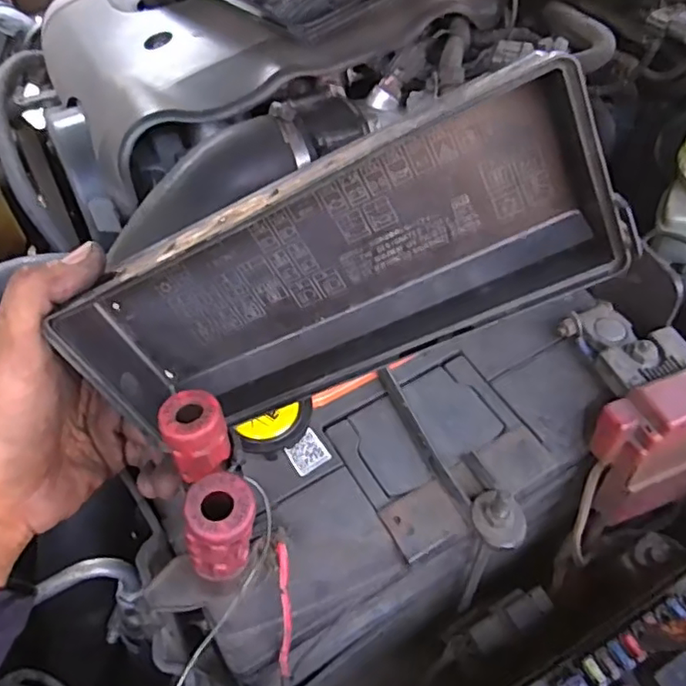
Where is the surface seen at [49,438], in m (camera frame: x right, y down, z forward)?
(-0.126, 0.041, 0.259)

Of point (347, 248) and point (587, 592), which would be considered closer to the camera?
point (347, 248)

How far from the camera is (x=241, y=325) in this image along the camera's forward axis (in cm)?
29.6

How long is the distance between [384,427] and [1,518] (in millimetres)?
195

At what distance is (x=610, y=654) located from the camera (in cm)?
29.6

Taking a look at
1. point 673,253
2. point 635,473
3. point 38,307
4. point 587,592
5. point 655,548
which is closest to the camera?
point 38,307

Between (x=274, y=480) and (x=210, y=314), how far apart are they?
10.1 centimetres

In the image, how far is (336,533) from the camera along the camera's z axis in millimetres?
313

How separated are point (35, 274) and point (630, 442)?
302mm

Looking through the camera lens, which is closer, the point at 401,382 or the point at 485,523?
the point at 485,523

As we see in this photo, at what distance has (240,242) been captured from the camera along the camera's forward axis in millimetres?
272

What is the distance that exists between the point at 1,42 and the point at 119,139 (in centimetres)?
40.5

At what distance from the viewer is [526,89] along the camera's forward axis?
0.765 ft

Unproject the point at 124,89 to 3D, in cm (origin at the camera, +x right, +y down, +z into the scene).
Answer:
(-19.8, -23.0, 54.9)

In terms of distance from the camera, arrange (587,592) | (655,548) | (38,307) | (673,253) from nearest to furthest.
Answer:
(38,307) < (655,548) < (587,592) < (673,253)

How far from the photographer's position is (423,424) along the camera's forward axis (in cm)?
34.8

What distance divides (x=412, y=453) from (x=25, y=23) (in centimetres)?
78.7

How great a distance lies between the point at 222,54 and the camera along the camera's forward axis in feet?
1.79

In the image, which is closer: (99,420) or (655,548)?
(99,420)

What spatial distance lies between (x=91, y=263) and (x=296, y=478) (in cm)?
15.5

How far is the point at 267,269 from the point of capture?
0.28m

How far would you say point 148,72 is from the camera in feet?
1.82

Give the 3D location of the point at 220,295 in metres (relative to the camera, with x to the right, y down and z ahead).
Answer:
(-0.058, -0.022, 0.286)
